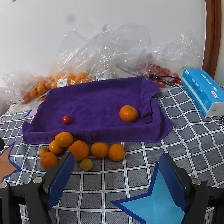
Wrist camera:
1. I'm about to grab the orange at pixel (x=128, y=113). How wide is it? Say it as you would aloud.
Two inches
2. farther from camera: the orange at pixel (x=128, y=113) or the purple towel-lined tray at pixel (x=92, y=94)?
The purple towel-lined tray
